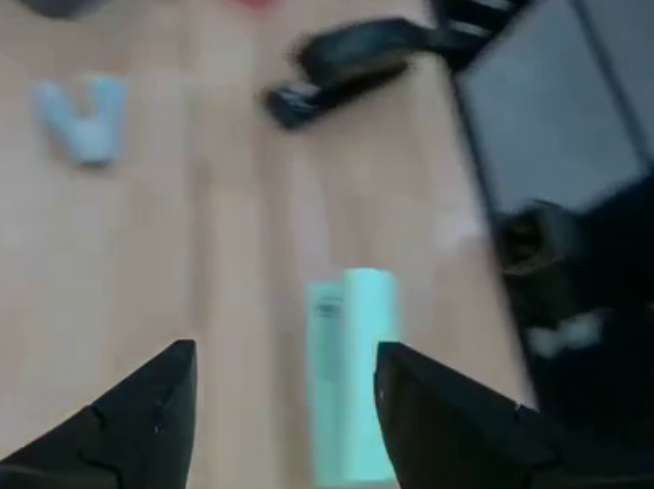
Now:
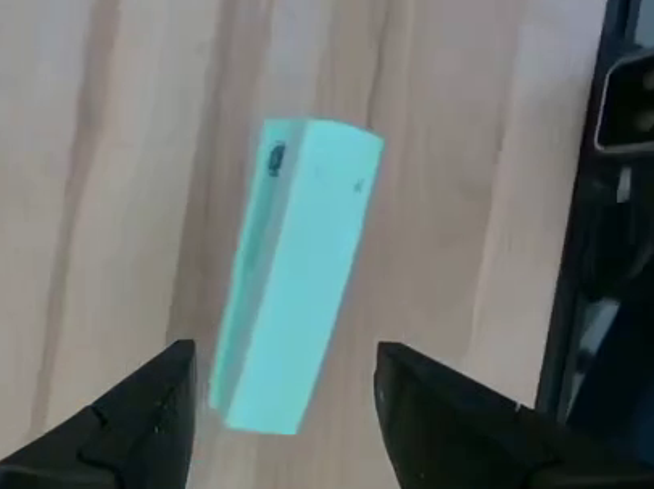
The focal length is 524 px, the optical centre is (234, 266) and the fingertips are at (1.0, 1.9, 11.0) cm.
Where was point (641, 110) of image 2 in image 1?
[521, 244]
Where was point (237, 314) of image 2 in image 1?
[325, 407]
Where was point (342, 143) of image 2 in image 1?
[369, 280]
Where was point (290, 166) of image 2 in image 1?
[343, 298]
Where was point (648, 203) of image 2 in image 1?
[546, 298]
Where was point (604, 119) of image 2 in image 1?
[505, 254]
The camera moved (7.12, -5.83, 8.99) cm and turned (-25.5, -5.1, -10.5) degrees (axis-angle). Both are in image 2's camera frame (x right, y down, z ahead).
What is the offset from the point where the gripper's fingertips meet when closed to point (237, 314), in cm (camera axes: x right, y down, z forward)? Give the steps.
Match in image 1: (325, 407)
Lens distortion: small
With the camera's turn undone = (325, 407) rotated by (25.5, 5.1, 10.5) degrees = (366, 190)
Disparity in x = 366 - 237 = 129 px
Pixels from centre = 366 - 234 = 132 px
Depth = (focal length × move right - pixels from centre × move ahead) / disparity = (524 × 7.12 - 132 × 8.99) / 129 = (3730.88 - 1186.68) / 129 = 2544.2 / 129 = 19.7 cm
Right of the camera = (x - centre x) × depth / focal length = (237 - 234) × 19.7 / 524 = 0.1 cm
Down from the camera = (y - centre y) × depth / focal length = (314 - 266) × 19.7 / 524 = 1.8 cm
Offset = (right, down, depth) - fingertips = (0.1, 1.8, 19.7) - (1.0, 1.9, 11.0) = (-0.9, -0.1, 8.7) cm
Between the fingers? no
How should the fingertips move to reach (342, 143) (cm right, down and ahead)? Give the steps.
Match in image 1: (369, 280)
Lens distortion: small
With the camera's turn undone = (369, 280) rotated by (25.5, 5.1, 10.5) degrees = (452, 65)
Disparity in x = 452 - 342 = 110 px
Pixels from centre = 452 - 234 = 218 px
Depth = (focal length × move right - pixels from centre × move ahead) / disparity = (524 × 7.12 - 218 × 8.99) / 110 = (3730.88 - 1959.82) / 110 = 1771.06 / 110 = 16.1 cm
Right of the camera = (x - centre x) × depth / focal length = (342 - 234) × 16.1 / 524 = 3.3 cm
Down from the camera = (y - centre y) × depth / focal length = (143 - 266) × 16.1 / 524 = -3.8 cm
Offset = (right, down, depth) - fingertips = (3.3, -3.8, 16.1) - (1.0, 1.9, 11.0) = (2.3, -5.7, 5.1) cm
Between the fingers? no
